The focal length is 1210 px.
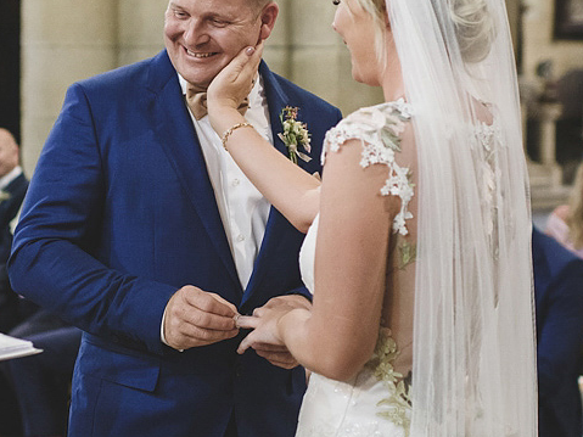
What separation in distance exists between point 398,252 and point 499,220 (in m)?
0.22

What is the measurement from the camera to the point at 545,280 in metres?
3.93

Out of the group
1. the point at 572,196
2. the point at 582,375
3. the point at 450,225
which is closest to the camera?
the point at 450,225

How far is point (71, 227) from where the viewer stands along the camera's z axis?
2.29 metres

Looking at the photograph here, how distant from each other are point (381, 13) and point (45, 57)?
342 cm

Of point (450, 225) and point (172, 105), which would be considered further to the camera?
point (172, 105)

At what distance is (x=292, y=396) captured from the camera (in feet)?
7.78

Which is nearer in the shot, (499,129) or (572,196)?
(499,129)

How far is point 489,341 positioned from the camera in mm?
2061

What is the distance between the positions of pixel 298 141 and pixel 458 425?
69 cm

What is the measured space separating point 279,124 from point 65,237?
1.63 feet

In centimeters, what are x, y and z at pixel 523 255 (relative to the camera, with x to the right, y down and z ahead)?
(40, 6, 213)

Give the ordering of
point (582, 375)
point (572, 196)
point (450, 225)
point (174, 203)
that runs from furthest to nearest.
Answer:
point (572, 196) > point (582, 375) > point (174, 203) > point (450, 225)

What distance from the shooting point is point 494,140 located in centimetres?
204

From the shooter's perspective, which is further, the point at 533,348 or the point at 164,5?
the point at 164,5

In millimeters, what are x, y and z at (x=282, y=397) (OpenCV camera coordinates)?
(-18, 341, 2335)

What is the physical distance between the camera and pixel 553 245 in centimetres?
399

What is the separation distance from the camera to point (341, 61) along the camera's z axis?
493cm

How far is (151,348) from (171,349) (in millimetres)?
43

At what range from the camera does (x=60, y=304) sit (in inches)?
87.3

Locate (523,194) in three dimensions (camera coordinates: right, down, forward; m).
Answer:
(0.40, -0.04, 2.12)

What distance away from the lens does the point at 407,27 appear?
1.92 m

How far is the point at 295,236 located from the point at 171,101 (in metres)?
0.37
